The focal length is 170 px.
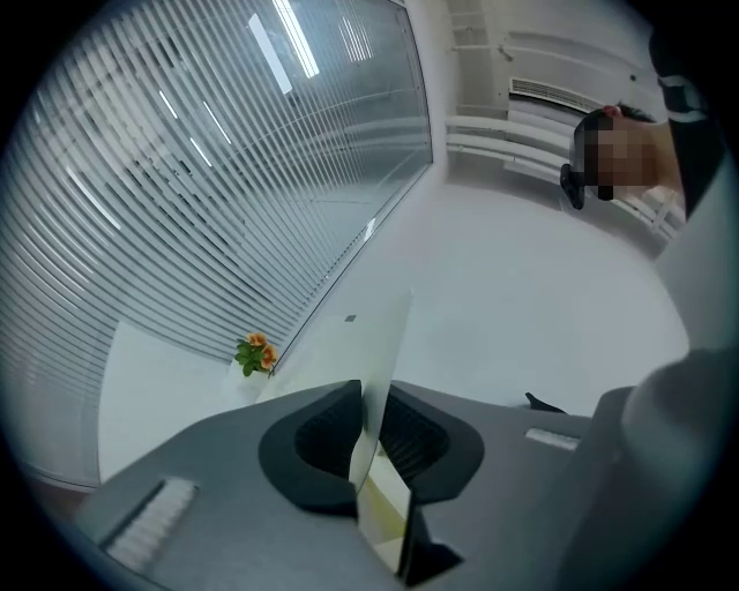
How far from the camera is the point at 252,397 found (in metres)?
0.344

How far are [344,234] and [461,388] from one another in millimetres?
808

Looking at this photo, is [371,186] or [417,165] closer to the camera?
[371,186]

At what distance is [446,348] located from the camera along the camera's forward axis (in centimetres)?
72.3

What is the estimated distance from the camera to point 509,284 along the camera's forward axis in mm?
773

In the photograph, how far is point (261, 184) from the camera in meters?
0.358

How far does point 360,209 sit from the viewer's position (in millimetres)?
722

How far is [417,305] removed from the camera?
0.861 metres

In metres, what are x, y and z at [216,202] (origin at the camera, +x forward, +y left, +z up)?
(0.289, 0.343, 0.207)

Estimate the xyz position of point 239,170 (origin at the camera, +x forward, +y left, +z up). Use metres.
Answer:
(0.298, 0.301, 0.290)

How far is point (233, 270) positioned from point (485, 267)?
1.115m

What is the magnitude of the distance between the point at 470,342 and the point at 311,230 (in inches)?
31.35

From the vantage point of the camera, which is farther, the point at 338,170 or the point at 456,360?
the point at 456,360

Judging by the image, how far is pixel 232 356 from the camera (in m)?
0.441

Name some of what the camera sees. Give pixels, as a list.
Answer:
- cover (388, 345)

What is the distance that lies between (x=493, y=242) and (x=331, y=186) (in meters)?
0.982

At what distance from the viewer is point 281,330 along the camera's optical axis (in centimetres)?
59.4

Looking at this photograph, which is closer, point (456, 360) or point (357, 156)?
point (357, 156)
